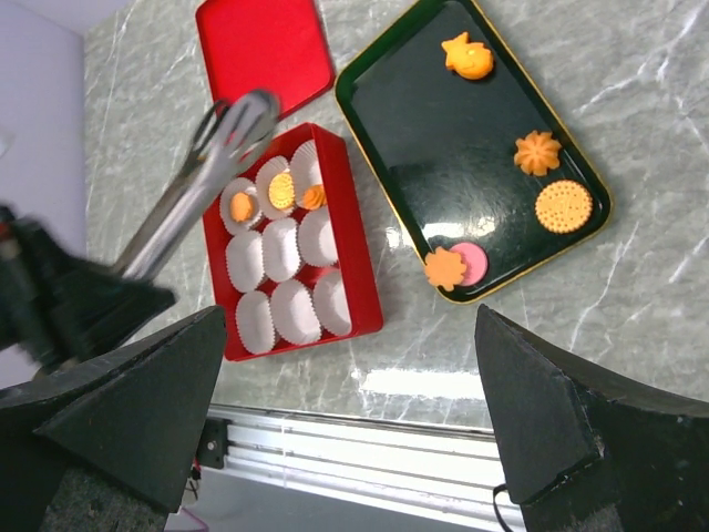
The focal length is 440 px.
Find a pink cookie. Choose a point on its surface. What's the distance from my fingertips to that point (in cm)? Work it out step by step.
Where the fingertips would meet: pixel (347, 317), depth ~ 14.9 cm
Pink cookie: pixel (471, 252), depth ~ 44.4 cm
Ahead = object depth - fingertip depth = 44.4 - 14.9 = 29.5 cm
Right of the fingertips ~ 11.6 cm
Down from the fingertips ~ -3.0 cm
Total distance = sqrt(ahead**2 + right**2 + down**2) = sqrt(29.5**2 + 11.6**2 + (-3.0)**2) = 31.8 cm
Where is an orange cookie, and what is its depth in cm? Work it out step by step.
Location: (565, 202)
Opposite edges: (544, 226), (583, 187)
Size in pixels = sqrt((583 - 544)**2 + (226 - 187)**2) = 55 px
Actual size ~ 4.8 cm
Distance from the camera = focal length * actual size / size in pixels = 440 * 4.8 / 55 = 38.4 cm
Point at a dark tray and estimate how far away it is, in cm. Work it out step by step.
Location: (437, 133)
Opposite edges: (385, 190), (542, 96)
Size in pixels = sqrt((542 - 385)**2 + (190 - 96)**2) = 183 px
Actual size ~ 18.3 cm
Distance from the camera = focal length * actual size / size in pixels = 440 * 18.3 / 183 = 44.0 cm
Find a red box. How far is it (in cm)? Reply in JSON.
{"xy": [348, 229], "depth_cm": 48.8}
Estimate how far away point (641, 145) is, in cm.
38.2
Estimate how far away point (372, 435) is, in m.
0.503
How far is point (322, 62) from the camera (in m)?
0.557
